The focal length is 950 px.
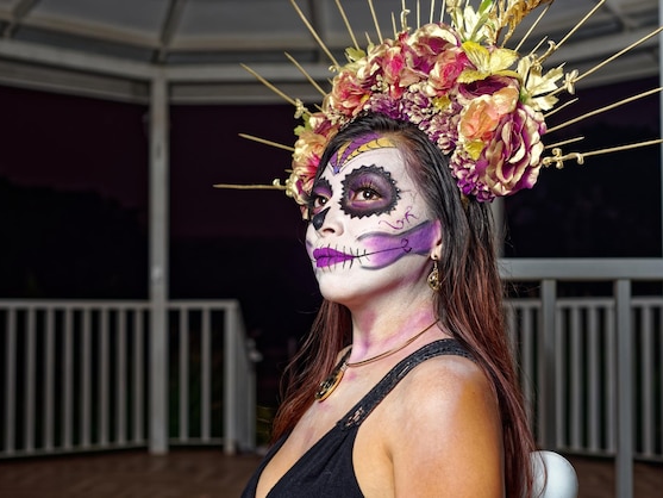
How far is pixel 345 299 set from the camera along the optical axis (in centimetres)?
125

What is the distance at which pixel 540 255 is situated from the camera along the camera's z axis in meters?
6.18

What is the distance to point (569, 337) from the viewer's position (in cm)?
577

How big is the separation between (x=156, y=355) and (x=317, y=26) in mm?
2068

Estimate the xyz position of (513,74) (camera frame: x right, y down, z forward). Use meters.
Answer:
(0.24, -0.23, 1.24)

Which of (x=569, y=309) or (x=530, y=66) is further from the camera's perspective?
(x=569, y=309)

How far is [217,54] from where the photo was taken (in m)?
5.54

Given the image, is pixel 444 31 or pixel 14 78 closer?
pixel 444 31

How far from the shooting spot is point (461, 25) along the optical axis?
1.33 metres

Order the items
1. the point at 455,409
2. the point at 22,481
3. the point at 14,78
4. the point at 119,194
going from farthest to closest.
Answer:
the point at 119,194
the point at 14,78
the point at 22,481
the point at 455,409

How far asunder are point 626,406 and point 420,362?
37.4 inches

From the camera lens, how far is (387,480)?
1.14 meters

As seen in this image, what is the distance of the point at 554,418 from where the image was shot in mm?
1952

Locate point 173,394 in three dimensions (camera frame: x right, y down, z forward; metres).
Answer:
(-0.98, 0.90, 5.88)

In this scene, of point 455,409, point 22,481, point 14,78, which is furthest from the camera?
point 14,78

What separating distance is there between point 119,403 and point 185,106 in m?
2.36

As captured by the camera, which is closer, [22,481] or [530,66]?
[530,66]

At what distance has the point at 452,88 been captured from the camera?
4.15 feet

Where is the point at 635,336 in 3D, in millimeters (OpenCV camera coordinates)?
(1753, 505, 5495)

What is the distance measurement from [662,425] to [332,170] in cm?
432

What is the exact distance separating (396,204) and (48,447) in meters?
4.45

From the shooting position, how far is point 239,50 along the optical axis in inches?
215

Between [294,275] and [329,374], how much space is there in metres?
5.40
